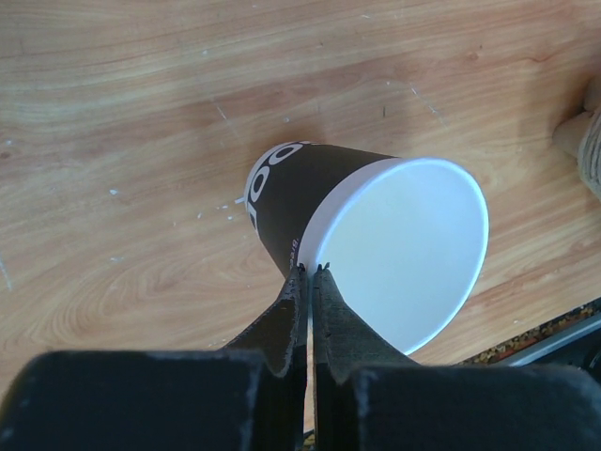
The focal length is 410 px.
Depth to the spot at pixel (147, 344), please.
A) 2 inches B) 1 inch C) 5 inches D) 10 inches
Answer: D
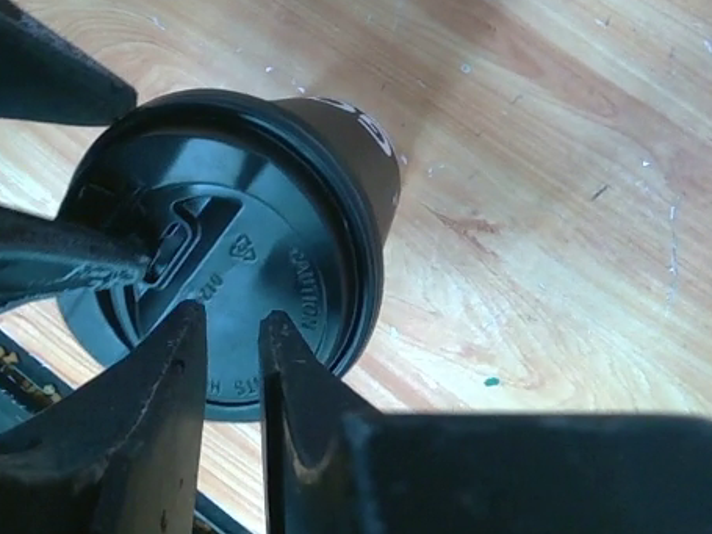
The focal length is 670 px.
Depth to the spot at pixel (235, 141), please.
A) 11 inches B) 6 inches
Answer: B
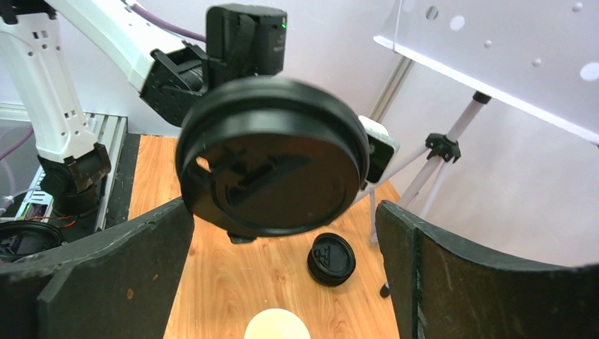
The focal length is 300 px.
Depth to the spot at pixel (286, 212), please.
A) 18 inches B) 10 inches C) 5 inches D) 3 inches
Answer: C
